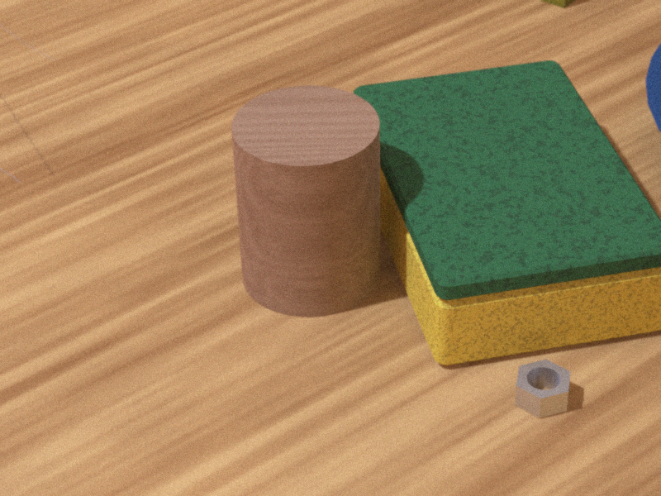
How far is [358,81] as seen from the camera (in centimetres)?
52.5

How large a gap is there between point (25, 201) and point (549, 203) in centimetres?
15.8

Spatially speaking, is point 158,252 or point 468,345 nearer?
point 468,345

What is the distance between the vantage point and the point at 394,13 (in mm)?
560

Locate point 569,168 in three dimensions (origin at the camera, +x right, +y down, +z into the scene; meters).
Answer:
(0.064, -0.021, 0.432)

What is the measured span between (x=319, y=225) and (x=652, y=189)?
0.116 metres

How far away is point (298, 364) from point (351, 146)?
0.058 metres

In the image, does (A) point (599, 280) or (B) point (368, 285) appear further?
(B) point (368, 285)

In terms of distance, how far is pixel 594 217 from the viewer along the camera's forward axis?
414 mm

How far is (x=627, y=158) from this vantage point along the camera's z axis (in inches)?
19.10

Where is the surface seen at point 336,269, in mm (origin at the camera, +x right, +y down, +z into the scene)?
(2, 6, 421)

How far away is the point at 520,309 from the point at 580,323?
1.8cm

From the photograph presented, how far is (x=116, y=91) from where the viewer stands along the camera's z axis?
20.61 inches

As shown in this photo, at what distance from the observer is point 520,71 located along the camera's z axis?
1.550ft

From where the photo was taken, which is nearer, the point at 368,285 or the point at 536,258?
the point at 536,258

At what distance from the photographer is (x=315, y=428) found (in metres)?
0.394

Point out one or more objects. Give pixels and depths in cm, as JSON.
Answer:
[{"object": "nut", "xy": [546, 379], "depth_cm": 40.2}, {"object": "sponge", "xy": [511, 214], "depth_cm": 41.5}]

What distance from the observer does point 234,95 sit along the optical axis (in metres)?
0.520
